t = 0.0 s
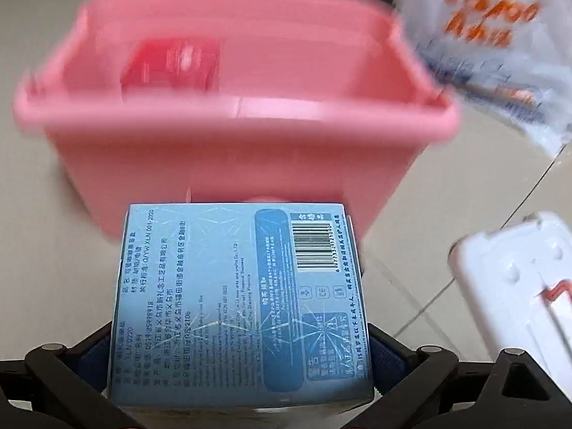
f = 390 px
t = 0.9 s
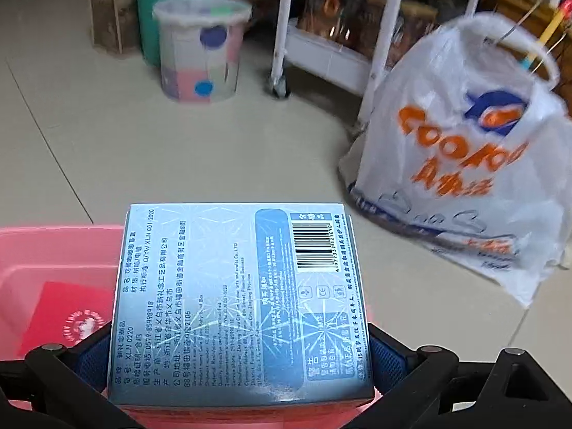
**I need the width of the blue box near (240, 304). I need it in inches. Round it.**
Looks like 3 inches.

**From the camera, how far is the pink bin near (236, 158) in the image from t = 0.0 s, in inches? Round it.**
That's 9 inches.

